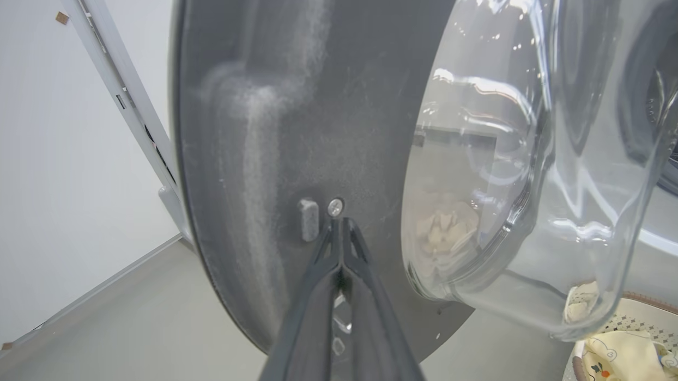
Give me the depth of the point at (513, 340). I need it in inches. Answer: 20.1 inches
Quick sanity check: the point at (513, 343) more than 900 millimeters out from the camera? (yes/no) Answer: no
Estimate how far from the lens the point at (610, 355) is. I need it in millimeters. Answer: 401 millimeters
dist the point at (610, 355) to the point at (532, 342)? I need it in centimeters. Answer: 12.0 centimeters
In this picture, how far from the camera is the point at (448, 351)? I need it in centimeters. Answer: 51.7 centimeters
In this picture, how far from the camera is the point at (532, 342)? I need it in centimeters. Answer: 49.9 centimeters
